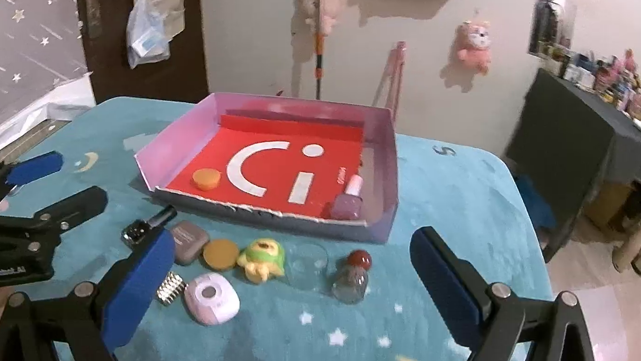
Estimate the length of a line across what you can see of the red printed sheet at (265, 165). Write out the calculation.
Real size ≈ 25.1 cm
Endpoints: (192, 159), (355, 173)
Size in pixels = √((355 - 192)² + (173 - 159)²) = 164 px
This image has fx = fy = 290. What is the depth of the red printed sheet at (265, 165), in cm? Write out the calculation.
Depth = focal length · real size / size in pixels = 290 · 25.1 / 164 = 44.4 cm
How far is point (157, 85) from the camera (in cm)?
121.0
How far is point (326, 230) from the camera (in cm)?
29.4
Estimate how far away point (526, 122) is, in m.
1.116
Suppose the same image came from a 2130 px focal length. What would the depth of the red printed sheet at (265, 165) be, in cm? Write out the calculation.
Depth = focal length · real size / size in pixels = 2130 · 25.1 / 164 = 326.0 cm
